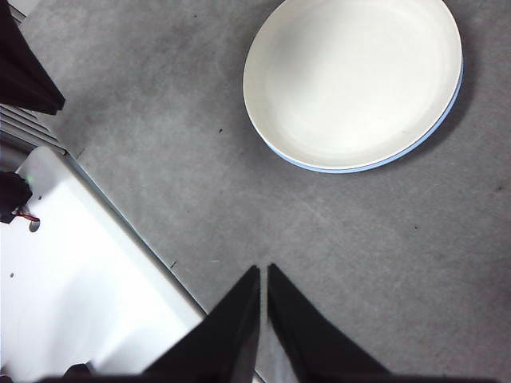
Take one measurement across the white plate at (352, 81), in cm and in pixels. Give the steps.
Physical span: about 20.1 cm
Edge pixels: (243, 86), (458, 86)
Span in the image = 458 - 243 = 215 px
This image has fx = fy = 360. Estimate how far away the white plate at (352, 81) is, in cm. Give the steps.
Distance from the camera = focal length * physical span / span in the image = 360 * 20.1 / 215 = 33.7 cm
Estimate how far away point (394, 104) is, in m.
0.337
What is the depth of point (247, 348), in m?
0.092
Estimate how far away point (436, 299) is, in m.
0.288
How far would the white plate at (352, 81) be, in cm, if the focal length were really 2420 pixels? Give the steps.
Distance from the camera = focal length * physical span / span in the image = 2420 * 20.1 / 215 = 226.2 cm
